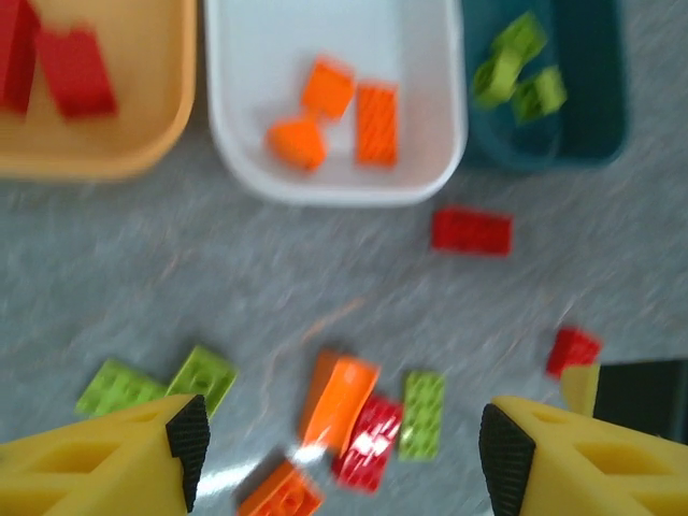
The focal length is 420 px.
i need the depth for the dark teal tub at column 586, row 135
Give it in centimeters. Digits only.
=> 37
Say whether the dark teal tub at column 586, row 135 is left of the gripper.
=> No.
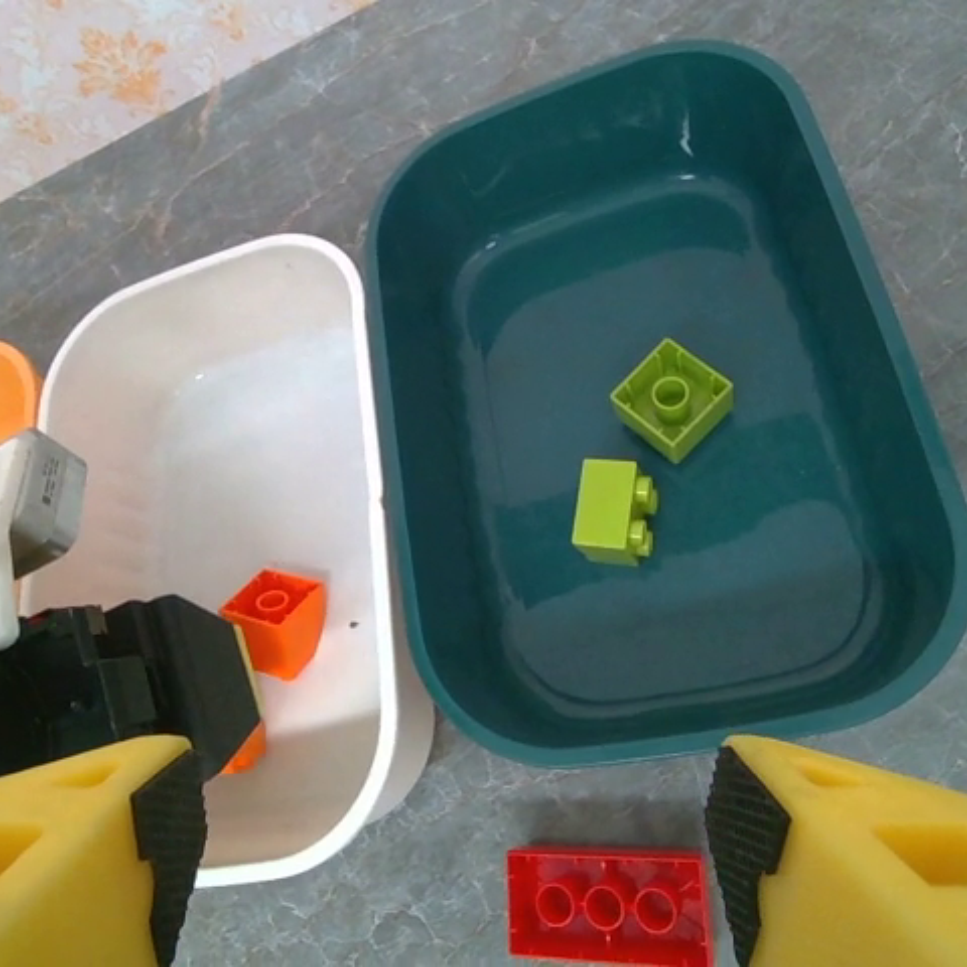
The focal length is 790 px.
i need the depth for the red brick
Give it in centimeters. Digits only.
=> 25
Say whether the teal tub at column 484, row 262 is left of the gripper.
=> No.
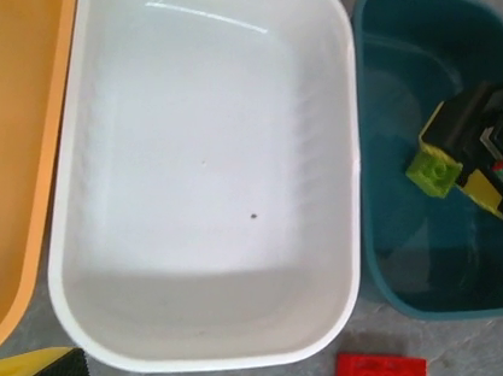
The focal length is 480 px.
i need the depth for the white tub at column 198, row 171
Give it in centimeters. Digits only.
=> 31
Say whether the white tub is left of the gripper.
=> Yes.
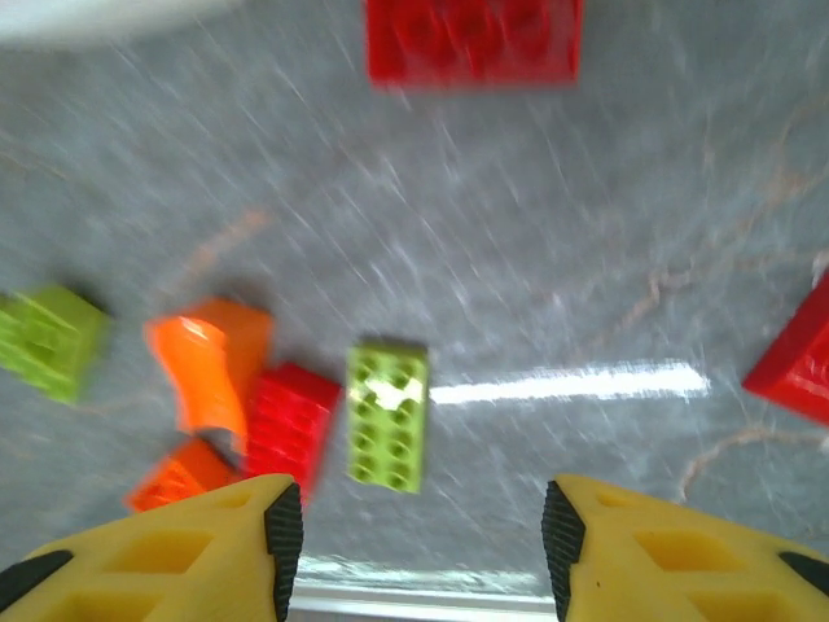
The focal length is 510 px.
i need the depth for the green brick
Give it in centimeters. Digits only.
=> 21
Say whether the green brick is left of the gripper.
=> Yes.
